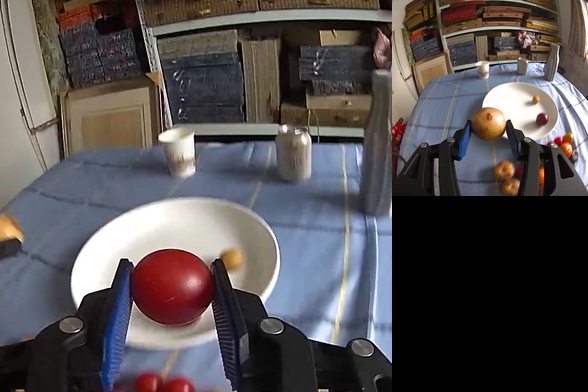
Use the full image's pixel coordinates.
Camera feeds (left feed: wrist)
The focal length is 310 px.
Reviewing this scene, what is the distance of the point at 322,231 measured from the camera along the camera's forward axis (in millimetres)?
410

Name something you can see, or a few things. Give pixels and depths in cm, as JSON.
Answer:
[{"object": "red fruit", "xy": [172, 286], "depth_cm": 11.0}]

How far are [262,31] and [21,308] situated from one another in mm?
1478

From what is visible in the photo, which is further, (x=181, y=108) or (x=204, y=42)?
(x=181, y=108)

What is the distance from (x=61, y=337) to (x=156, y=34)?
4.959ft

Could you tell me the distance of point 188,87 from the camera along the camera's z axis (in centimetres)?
144.1

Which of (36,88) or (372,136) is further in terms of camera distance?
(36,88)

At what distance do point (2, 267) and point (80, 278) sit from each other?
19.8 centimetres

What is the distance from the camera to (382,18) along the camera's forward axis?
94.2 centimetres

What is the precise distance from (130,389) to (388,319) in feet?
0.909

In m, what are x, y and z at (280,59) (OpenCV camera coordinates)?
(0.402, -0.629, 1.298)

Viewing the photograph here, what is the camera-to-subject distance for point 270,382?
0.070 m

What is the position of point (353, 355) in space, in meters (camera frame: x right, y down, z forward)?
(0.045, 0.044, 0.069)

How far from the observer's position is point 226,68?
1336 mm

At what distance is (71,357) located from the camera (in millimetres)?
71

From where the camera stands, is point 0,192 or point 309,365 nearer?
point 309,365

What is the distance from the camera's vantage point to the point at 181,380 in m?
0.235

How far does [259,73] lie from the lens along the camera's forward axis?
1.309m
